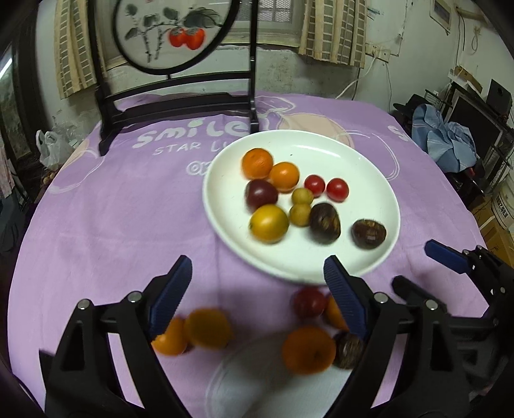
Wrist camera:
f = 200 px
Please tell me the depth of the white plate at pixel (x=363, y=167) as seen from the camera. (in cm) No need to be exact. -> Somewhere near 28 cm.
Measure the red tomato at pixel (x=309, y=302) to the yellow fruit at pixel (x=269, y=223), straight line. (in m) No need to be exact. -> Somewhere around 0.08 m.
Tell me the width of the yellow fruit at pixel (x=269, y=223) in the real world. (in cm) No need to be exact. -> I'd put it at 4 cm.
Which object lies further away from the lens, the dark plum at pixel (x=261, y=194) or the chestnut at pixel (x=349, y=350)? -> The dark plum is the farther one.
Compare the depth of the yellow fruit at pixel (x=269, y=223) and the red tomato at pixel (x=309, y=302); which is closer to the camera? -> That's the red tomato.
